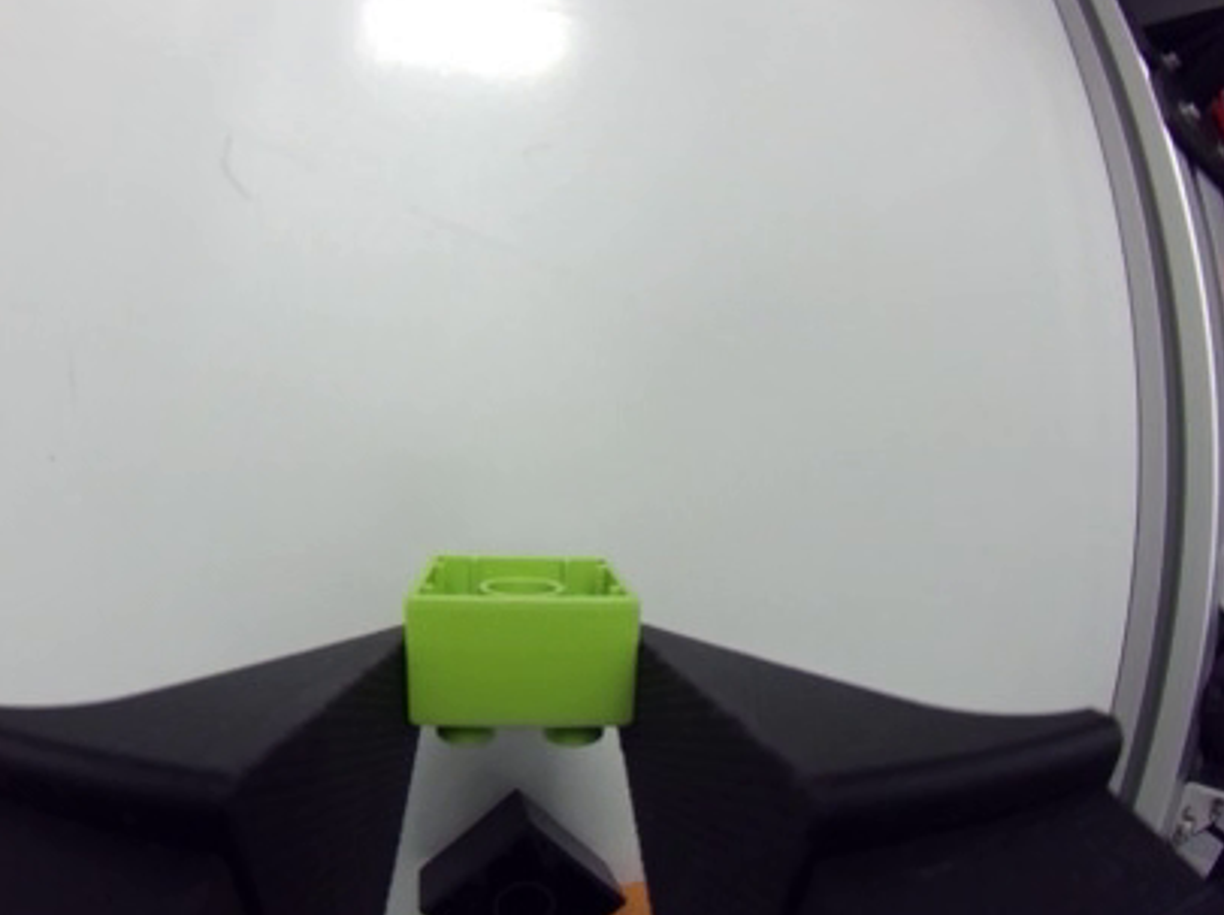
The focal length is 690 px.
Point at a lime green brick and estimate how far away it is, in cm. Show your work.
Position in the image: (524, 623)
Edge pixels: (406, 643), (636, 643)
Size in the image = 636 - 406 = 230 px
Real size ~ 3.2 cm
Depth = focal length * real size / size in the image = 690 * 3.2 / 230 = 9.6 cm
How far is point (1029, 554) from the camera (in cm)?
16.9
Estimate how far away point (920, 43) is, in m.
0.18
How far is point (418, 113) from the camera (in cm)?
15.4
